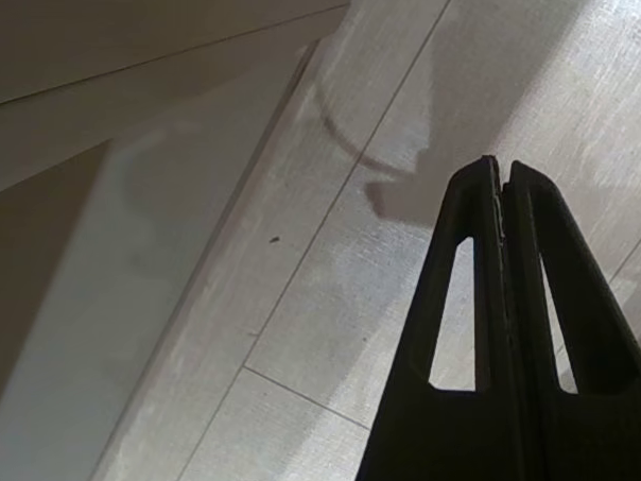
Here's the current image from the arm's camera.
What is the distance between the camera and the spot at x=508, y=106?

0.435 meters

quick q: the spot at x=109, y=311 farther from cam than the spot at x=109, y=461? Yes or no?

no

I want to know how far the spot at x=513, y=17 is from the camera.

0.413 meters

